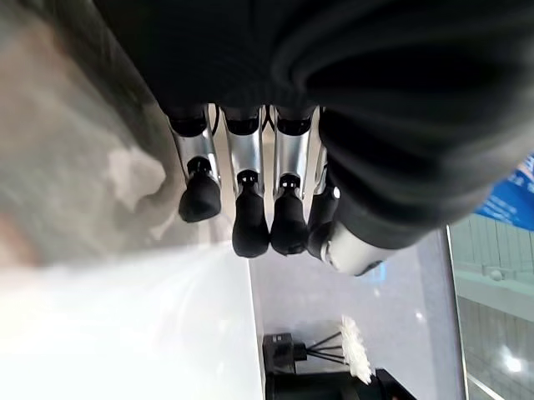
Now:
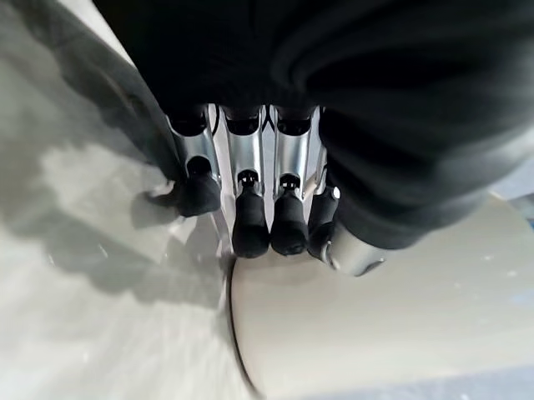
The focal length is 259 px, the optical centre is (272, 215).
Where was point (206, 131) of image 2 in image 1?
on the gripper
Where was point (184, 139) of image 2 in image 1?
on the gripper
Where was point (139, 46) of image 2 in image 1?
on the gripper
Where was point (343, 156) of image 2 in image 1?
on the gripper
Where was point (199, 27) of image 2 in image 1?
on the gripper
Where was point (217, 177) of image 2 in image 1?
on the gripper
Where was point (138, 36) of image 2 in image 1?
on the gripper
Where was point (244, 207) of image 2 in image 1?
on the gripper
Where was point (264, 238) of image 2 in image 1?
on the gripper
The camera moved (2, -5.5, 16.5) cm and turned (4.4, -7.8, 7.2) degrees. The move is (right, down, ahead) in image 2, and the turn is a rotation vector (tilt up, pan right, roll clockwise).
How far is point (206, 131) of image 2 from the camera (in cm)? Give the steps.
Match in image 1: it moves with the camera, so can't triangulate
Depth ~ 11.2 cm
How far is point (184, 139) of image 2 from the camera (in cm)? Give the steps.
Match in image 1: it moves with the camera, so can't triangulate
Depth ~ 10.9 cm
